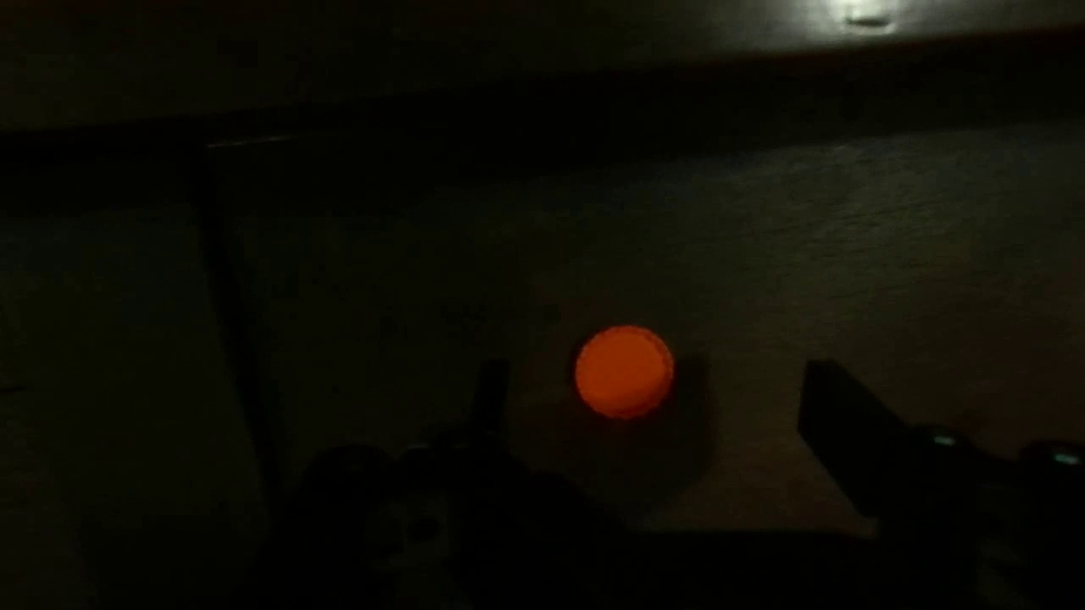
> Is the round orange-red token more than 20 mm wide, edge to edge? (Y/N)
Y
